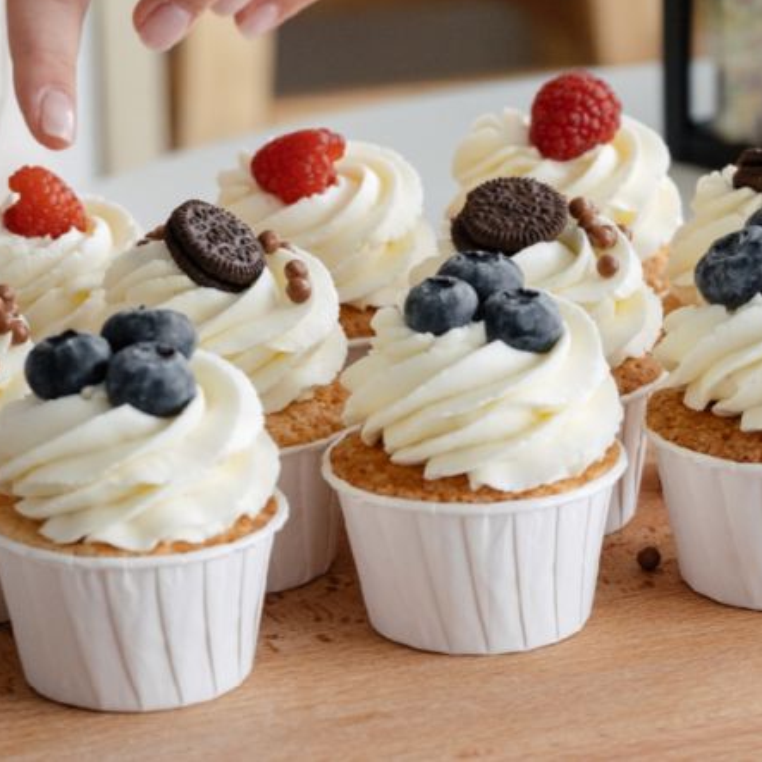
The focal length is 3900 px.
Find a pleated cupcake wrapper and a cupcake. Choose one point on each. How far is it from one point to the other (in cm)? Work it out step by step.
Pleated cupcake wrapper: pixel (136, 620), depth ~ 78.7 cm
Cupcake: pixel (133, 518), depth ~ 79.3 cm
Offset across the image ~ 2.0 cm
Depth offset = 79.3 - 78.7 = 0.6 cm
Straight-line distance = sqrt(offset across the image**2 + depth offset**2) = sqrt(2.0**2 + 0.6**2) = 2.1 cm
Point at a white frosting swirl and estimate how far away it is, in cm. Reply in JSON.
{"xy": [140, 463], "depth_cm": 79.0}
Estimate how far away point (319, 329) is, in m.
0.867
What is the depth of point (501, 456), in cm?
81.7
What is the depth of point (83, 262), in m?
0.899
